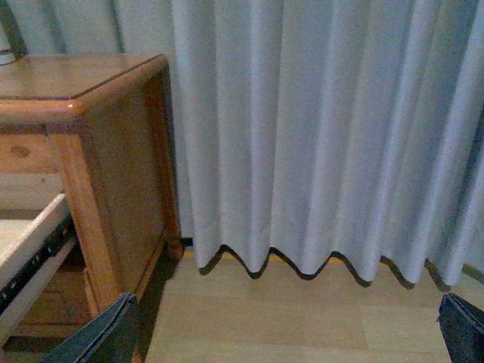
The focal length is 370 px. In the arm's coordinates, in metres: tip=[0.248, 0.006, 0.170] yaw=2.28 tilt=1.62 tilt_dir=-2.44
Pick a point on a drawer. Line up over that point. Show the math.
Drawer: pixel (7, 265)
Spot straight below the gripper: below the image
Gap right in the image ≈ -0.282 m
Gap up in the image ≈ 0.252 m
Image right, in the arm's axes = (cos(yaw), sin(yaw)) = (cos(2.28), sin(2.28)) = (-0.651, 0.759)
Image up, in the arm's axes = (-sin(yaw), cos(yaw)) = (-0.759, -0.651)
Move = gap right × image right + gap up × image up = -0.282 × (-0.651, 0.759) + 0.252 × (-0.759, -0.651) = (-0.008, -0.378) m
New position = tip + move = (0.248, 0.006) + (-0.008, -0.378) = (0.240, -0.372) m
Distance to move = √((-0.008)² + (-0.378)²) = 0.378 m
Lined up to begin with (within 0.02 m)? 0.378 ≥ 0.02, so no
